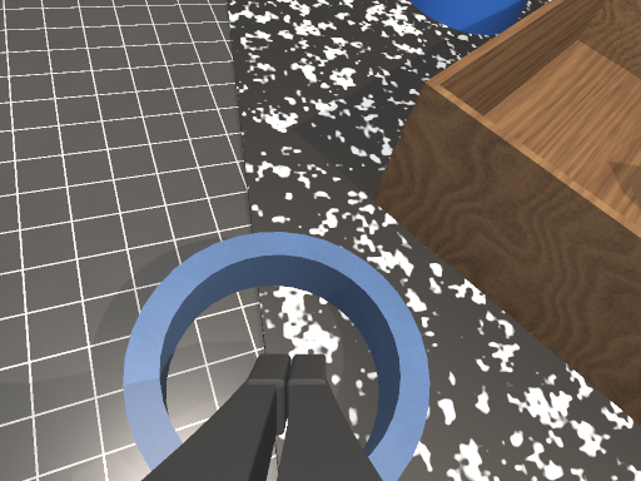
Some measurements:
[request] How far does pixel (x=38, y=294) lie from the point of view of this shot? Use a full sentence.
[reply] From the look of it, pixel (x=38, y=294) is 6.7 in from the camera.
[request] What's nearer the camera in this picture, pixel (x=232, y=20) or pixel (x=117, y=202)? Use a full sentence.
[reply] Depth-wise, of pixel (x=232, y=20) and pixel (x=117, y=202), the nearer is pixel (x=117, y=202).
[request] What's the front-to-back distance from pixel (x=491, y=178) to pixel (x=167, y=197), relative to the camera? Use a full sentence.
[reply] Subtracting the depth of pixel (x=491, y=178) from that of pixel (x=167, y=197) gives 1.4 in.
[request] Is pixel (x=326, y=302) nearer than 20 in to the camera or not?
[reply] Yep.
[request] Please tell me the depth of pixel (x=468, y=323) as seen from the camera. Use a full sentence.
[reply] Relative to the camera, pixel (x=468, y=323) sits at a depth of 7.7 in.
